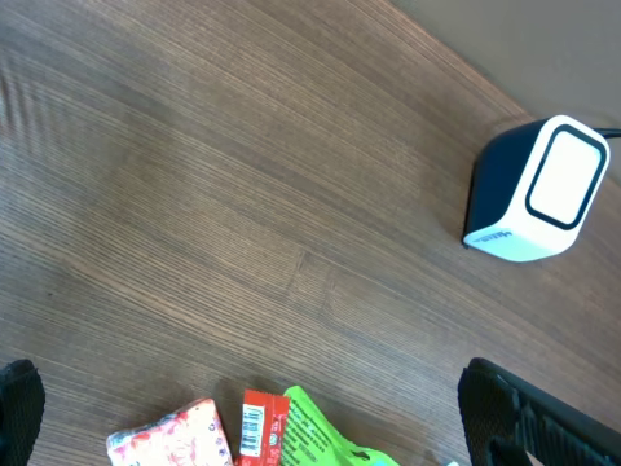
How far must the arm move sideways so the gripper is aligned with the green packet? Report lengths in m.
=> Right by 0.048 m.
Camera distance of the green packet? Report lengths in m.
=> 0.315 m.
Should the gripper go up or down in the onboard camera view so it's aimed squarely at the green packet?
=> Down.
